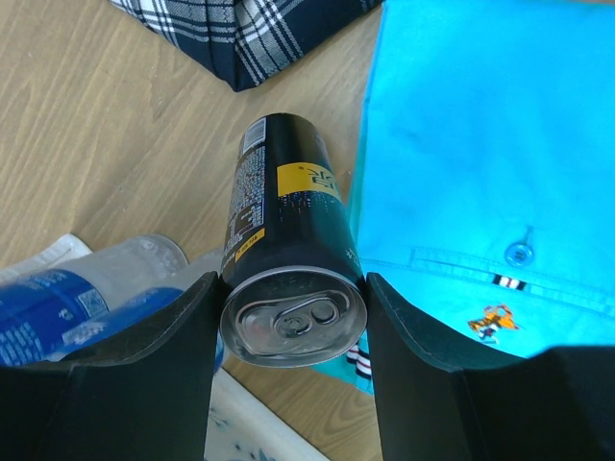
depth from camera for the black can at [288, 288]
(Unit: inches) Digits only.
5.0

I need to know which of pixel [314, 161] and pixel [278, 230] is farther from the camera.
pixel [314, 161]

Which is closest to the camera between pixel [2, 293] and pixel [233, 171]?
pixel [2, 293]

